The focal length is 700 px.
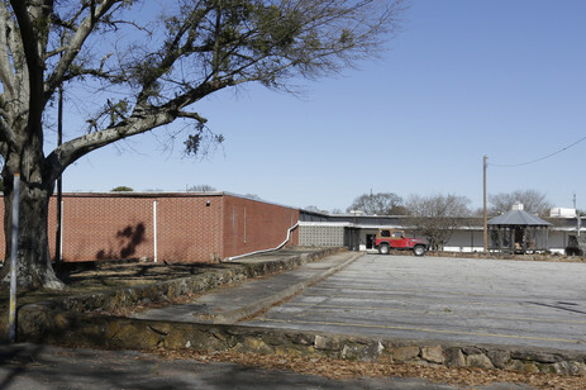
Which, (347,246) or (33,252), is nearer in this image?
(33,252)

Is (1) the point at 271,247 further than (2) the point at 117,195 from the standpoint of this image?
Yes

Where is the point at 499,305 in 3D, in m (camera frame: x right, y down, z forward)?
(4.55, 2.48, 16.65)

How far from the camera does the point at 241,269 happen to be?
20.9m

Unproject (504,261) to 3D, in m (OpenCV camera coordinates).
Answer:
(12.69, 4.05, 45.31)

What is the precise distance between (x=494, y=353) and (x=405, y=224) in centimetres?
7083

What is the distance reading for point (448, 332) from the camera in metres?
11.6

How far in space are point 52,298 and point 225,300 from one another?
12.9ft

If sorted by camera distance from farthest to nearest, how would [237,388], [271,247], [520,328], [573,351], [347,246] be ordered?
[347,246]
[271,247]
[520,328]
[573,351]
[237,388]

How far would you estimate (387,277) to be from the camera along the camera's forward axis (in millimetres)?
25551

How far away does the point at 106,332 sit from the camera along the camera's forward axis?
870 centimetres

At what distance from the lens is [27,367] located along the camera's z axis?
7233 millimetres

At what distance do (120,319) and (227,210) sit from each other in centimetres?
2203

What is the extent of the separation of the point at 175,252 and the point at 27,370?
78.9ft

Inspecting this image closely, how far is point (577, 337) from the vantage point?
11577 mm

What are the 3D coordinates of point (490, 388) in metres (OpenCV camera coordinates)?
(1.97, 1.96, 7.52)

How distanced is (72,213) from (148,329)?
2592cm

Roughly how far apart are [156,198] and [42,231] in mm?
16538

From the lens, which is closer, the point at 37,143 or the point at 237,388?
the point at 237,388

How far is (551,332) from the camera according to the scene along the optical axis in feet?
39.8

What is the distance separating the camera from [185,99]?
15.9m

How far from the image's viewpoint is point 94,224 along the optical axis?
1292 inches

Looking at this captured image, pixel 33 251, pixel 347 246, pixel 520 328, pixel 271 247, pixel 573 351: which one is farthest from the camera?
pixel 347 246
